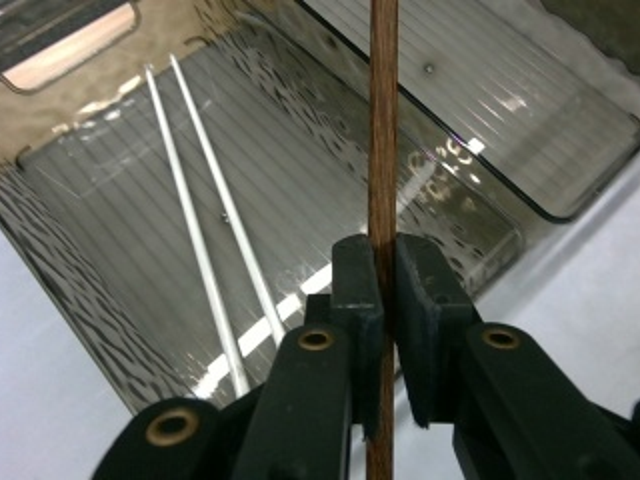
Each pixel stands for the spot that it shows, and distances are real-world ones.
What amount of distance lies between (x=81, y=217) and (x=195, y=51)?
0.448 feet

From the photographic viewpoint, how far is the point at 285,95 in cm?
27.3

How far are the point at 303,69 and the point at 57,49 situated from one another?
14.5 centimetres

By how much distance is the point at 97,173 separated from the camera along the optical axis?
0.912 ft

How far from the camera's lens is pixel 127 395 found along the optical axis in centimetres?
16.0

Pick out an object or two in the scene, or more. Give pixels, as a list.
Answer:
- brown wooden chopstick (383, 121)

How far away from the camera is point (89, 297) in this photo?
209 millimetres

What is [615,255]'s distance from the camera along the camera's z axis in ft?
0.797

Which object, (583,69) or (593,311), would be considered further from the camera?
(583,69)

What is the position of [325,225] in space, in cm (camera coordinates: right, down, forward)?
(0.3, -0.9, 25.7)

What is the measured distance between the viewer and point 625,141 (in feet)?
0.875

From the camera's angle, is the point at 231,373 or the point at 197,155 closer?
the point at 231,373

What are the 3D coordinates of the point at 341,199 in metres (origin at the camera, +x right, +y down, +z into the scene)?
(0.013, -0.025, 0.262)

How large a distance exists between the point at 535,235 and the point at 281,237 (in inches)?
5.37

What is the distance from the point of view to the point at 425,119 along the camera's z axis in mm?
192

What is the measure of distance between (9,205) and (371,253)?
0.195 meters

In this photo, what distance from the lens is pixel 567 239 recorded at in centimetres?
24.8

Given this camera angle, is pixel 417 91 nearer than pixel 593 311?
No
